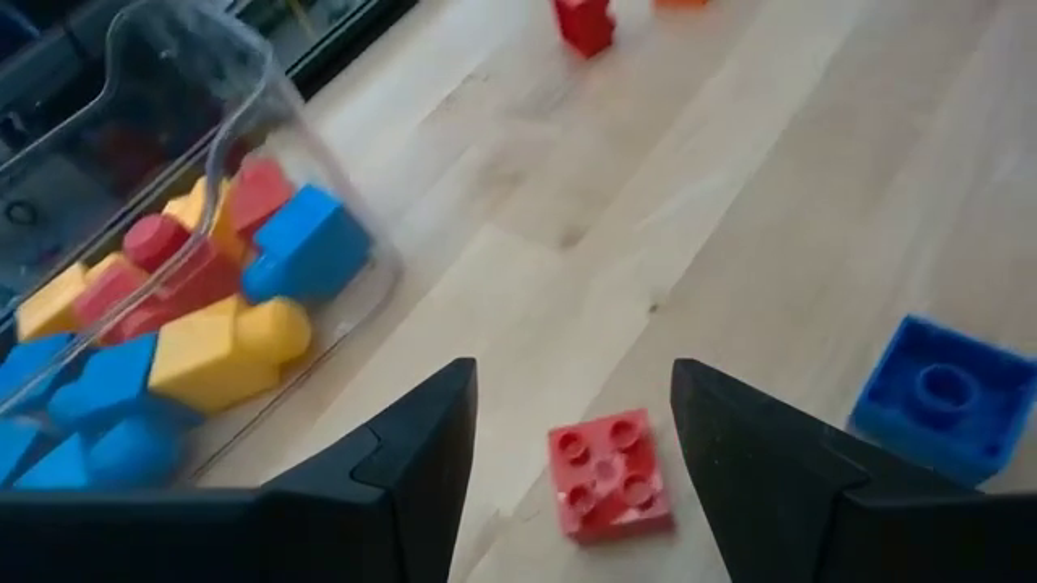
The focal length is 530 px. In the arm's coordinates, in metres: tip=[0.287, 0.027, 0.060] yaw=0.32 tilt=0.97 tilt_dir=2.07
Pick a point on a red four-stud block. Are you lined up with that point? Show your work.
Red four-stud block: at (608, 475)
Where the gripper would land if lowered straight down: (607, 468)
Error right in the image ≈ 0.001 m
Error up in the image ≈ -0.001 m
Image right, in the arm's axes = (cos(yaw), sin(yaw)) = (cos(0.32), sin(0.32)) = (0.949, 0.315)
Image up, in the arm's axes = (-sin(yaw), cos(yaw)) = (-0.315, 0.949)
Move = error right × image right + error up × image up = 0.001 × (0.949, 0.315) + (-0.001) × (-0.315, 0.949) = (0.001, -0.001) m
Target = tip + move = (0.287, 0.027) + (0.001, -0.001) = (0.288, 0.026) m
Distance to move = √(0.001² + (-0.001)²) = 0.001 m
Lined up (within 0.02 m)? 0.001 < 0.02, so yes
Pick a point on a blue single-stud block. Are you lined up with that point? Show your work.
Blue single-stud block: at (943, 394)
Where the gripper would land if lowered straight down: (607, 468)
Error right in the image ≈ 0.094 m
Error up in the image ≈ 0.012 m
Image right, in the arm's axes = (cos(yaw), sin(yaw)) = (cos(0.32), sin(0.32)) = (0.949, 0.315)
Image up, in the arm's axes = (-sin(yaw), cos(yaw)) = (-0.315, 0.949)
Move = error right × image right + error up × image up = 0.094 × (0.949, 0.315) + 0.012 × (-0.315, 0.949) = (0.085, 0.041) m
Target = tip + move = (0.287, 0.027) + (0.085, 0.041) = (0.372, 0.068) m
Distance to move = √(0.085² + 0.041²) = 0.094 m
Lined up (within 0.02 m)? 0.094 ≥ 0.02, so no
